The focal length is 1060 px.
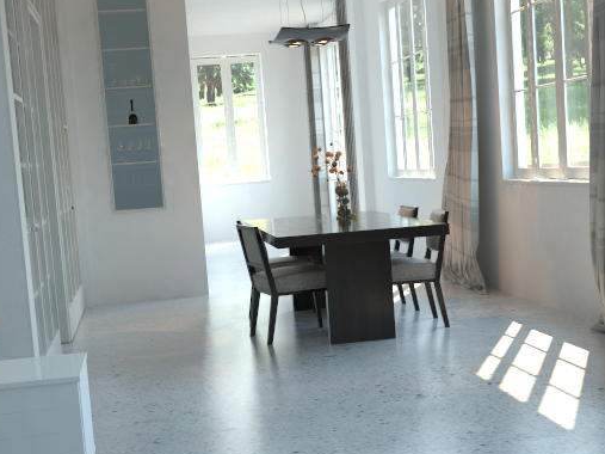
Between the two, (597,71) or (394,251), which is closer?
(597,71)

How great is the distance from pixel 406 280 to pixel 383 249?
0.39 meters

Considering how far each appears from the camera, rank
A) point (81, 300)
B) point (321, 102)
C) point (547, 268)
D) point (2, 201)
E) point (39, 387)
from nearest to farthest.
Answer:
point (39, 387) < point (2, 201) < point (547, 268) < point (81, 300) < point (321, 102)

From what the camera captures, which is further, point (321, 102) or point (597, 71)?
point (321, 102)

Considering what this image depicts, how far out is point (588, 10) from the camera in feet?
22.6

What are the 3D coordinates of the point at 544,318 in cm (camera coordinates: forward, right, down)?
(718, 166, 62)

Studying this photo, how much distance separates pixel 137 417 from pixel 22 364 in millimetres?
1215

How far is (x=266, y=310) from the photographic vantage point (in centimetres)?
858

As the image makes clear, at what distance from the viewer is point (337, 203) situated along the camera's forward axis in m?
7.93

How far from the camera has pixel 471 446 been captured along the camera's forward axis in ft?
13.8

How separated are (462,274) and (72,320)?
3333 mm

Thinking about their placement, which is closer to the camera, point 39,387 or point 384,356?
point 39,387

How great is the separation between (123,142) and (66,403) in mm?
6198

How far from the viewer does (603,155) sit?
19.7ft

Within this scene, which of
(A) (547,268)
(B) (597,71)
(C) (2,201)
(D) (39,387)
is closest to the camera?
(D) (39,387)

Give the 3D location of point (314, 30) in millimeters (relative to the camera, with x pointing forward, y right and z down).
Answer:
(7519, 86, -1379)

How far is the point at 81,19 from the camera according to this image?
31.5ft

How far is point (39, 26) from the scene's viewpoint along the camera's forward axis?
24.7ft

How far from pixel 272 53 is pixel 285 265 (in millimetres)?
9765

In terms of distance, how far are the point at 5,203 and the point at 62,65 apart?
4.59 meters

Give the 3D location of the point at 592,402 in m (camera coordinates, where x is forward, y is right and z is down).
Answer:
(4.78, 1.33, 0.80)

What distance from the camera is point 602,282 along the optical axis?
6.06 meters

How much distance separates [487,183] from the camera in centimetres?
884
